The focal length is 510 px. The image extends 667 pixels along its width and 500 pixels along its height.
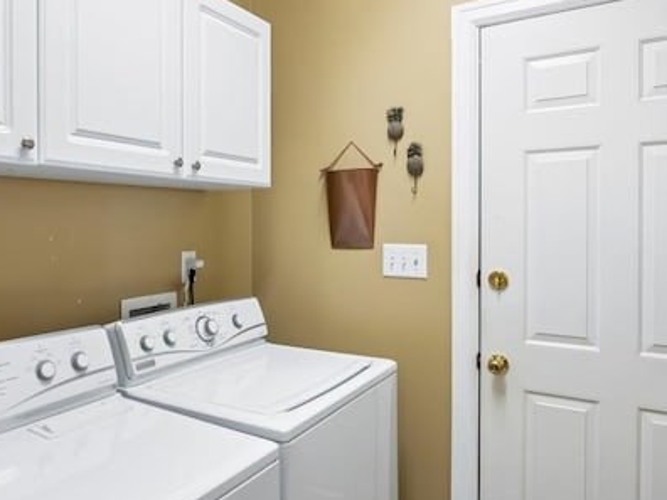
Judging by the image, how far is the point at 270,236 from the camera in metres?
2.34

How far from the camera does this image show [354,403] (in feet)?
5.01

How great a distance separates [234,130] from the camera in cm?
176

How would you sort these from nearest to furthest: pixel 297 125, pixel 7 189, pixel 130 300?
pixel 7 189 < pixel 130 300 < pixel 297 125

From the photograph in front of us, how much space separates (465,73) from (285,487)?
152cm

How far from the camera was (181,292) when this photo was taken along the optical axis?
6.63ft

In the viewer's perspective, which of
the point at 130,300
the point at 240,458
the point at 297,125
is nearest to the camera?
the point at 240,458

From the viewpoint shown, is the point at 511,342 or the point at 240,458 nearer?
the point at 240,458

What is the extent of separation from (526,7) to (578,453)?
60.4 inches

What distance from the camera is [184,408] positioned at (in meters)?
1.29

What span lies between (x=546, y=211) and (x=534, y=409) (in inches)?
27.6

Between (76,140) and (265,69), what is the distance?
3.00ft

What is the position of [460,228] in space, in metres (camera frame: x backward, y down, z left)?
(-1.94, -0.08, -0.46)

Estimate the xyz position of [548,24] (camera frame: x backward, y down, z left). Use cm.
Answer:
(-182, -78, -73)

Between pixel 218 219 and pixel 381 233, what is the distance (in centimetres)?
72

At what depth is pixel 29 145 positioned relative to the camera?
1090 mm

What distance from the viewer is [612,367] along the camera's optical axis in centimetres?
179

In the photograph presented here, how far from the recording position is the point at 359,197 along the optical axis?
2.12m

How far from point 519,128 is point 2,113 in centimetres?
161

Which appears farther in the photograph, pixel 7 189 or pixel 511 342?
pixel 511 342

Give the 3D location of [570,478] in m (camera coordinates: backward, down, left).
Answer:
(-1.86, 0.78, -0.79)

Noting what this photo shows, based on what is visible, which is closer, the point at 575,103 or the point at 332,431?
the point at 332,431

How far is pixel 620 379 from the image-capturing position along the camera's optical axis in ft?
5.85
